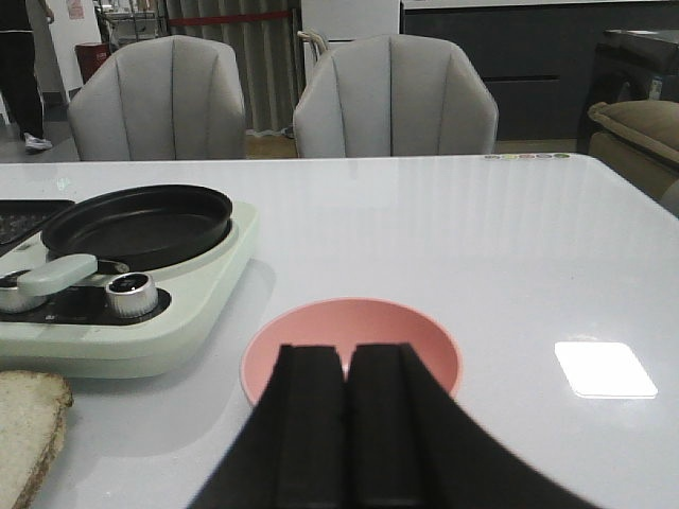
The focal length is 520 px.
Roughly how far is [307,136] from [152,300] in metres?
0.923

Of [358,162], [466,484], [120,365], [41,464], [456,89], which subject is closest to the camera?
[466,484]

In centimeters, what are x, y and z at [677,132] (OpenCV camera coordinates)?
(82.7, -26.7, 127.7)

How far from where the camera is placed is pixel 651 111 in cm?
141.8

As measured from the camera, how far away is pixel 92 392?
0.392 m

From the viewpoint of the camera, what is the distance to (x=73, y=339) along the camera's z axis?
0.354 metres

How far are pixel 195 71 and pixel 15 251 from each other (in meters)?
1.080

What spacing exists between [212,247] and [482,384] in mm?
257

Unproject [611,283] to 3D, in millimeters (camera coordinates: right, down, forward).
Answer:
(265, 40, 507)

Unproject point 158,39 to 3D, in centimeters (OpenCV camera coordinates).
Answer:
(-49.8, -56.7, 147.5)

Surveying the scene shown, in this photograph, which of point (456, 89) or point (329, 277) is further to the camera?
point (456, 89)

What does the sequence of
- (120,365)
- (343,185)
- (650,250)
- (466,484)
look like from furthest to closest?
(343,185)
(650,250)
(120,365)
(466,484)

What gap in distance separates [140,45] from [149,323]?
132.2 cm

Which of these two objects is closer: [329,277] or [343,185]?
[329,277]

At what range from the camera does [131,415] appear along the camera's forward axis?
1.217 feet

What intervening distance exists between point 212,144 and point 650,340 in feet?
4.024

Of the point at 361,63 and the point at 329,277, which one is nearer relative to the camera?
the point at 329,277

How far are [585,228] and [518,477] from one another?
2.013 ft

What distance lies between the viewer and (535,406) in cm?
36.4

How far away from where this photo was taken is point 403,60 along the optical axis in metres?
1.320

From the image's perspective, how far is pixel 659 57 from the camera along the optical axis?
1671 mm

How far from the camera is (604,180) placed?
76.6 centimetres

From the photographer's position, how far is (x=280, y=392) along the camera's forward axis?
9.4 centimetres
